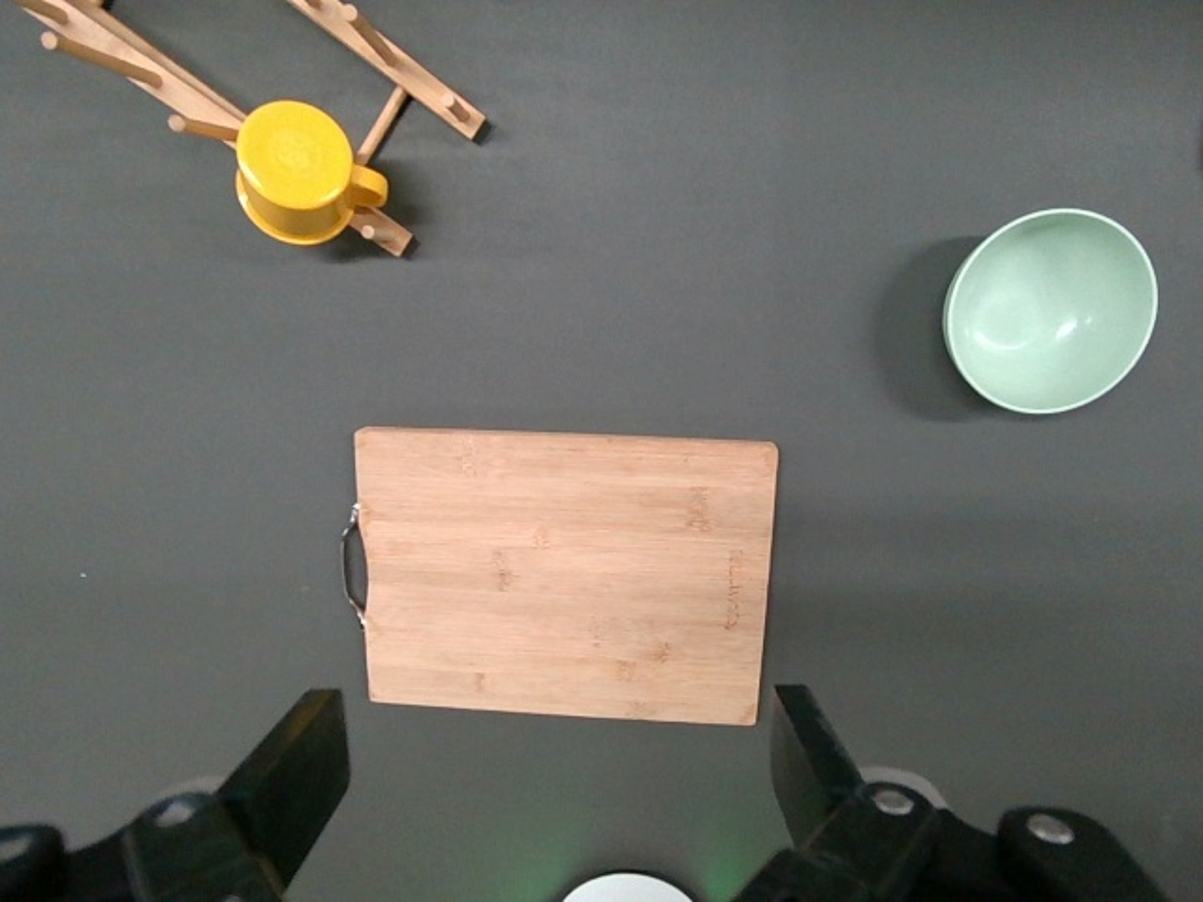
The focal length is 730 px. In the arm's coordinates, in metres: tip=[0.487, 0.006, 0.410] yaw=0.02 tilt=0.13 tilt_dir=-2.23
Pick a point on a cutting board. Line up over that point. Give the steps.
Cutting board: at (557, 574)
Spot straight below the gripper: (636, 441)
Offset right in the image ≈ -0.064 m
Offset up in the image ≈ -0.109 m
Image right, in the arm's axes = (cos(yaw), sin(yaw)) = (cos(0.02), sin(0.02)) = (1.000, 0.020)
Image up, in the arm's axes = (-sin(yaw), cos(yaw)) = (-0.020, 1.000)
Move = offset right × image right + offset up × image up = -0.064 × (1.000, 0.020) + (-0.109) × (-0.020, 1.000) = (-0.062, -0.110) m
Goal = tip + move = (0.487, 0.006) + (-0.062, -0.110) = (0.425, -0.104) m
Distance to move = √((-0.062)² + (-0.110)²) = 0.126 m
Lined up to begin with (within 0.02 m)? 0.126 ≥ 0.02, so no
